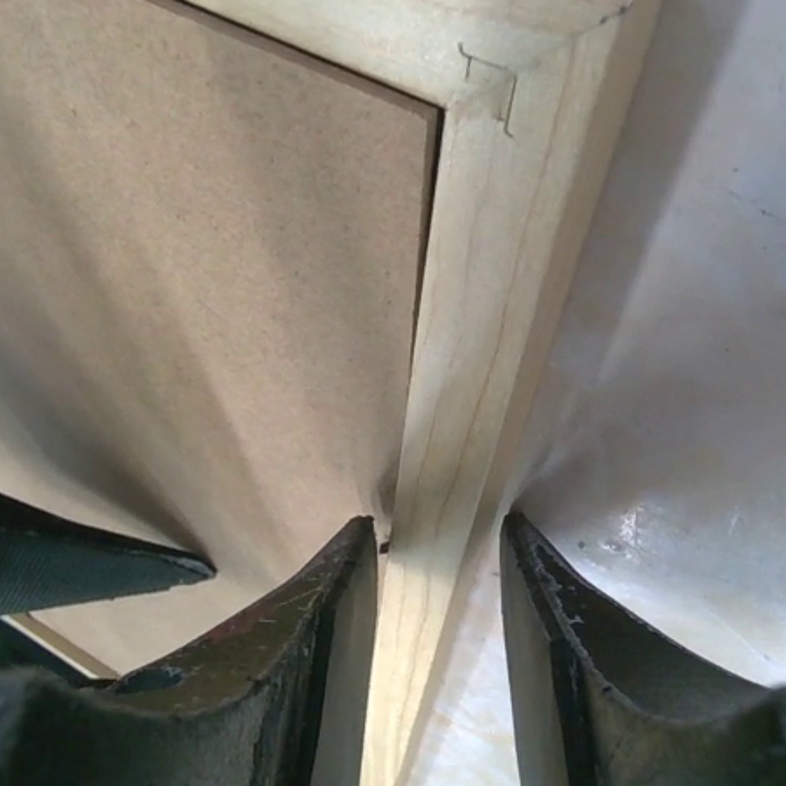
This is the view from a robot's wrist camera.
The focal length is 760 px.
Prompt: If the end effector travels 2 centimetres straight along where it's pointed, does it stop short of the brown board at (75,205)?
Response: yes

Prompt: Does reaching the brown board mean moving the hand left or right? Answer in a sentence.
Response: With respect to the fingers, the brown board is located on the left.

